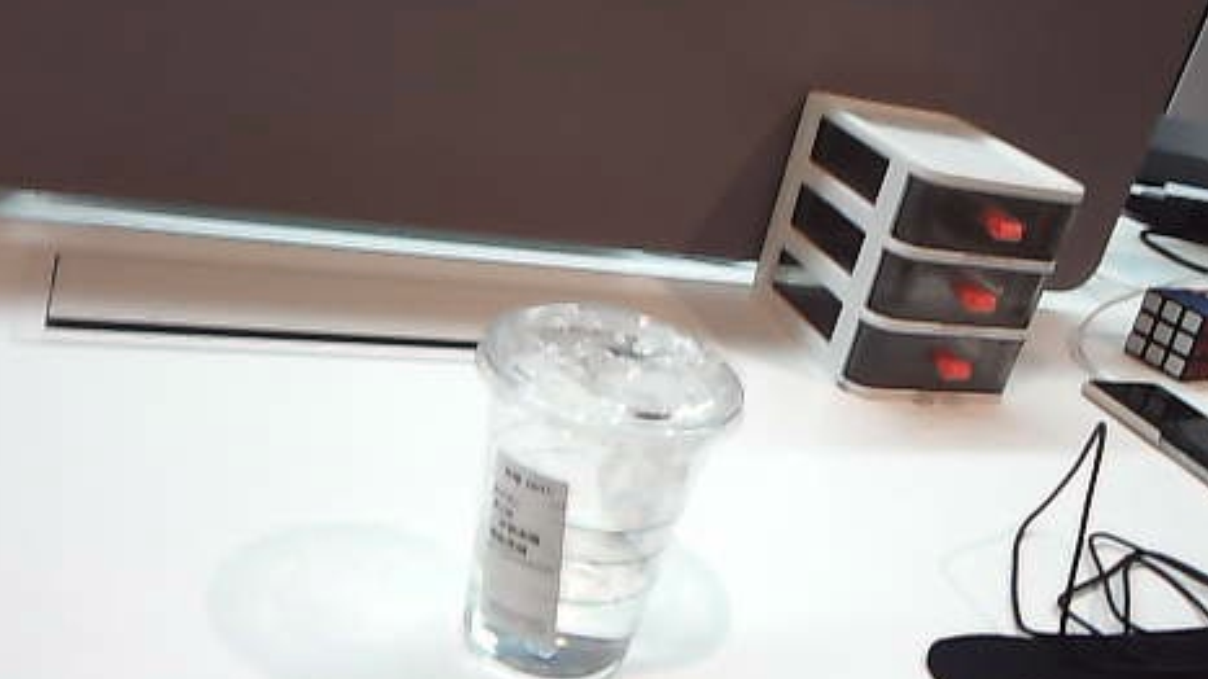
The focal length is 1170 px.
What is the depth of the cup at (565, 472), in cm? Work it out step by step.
Physical size ≈ 13.7 cm
Endpoints: (480, 653), (640, 314)
Size in pixels = √((640 − 480)² + (653 − 314)²) = 375 px
Depth = focal length × physical size ÷ size in pixels = 1170 × 13.7 ÷ 375 = 42.7 cm
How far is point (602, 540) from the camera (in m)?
0.400
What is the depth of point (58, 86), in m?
0.645
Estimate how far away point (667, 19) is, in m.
0.757
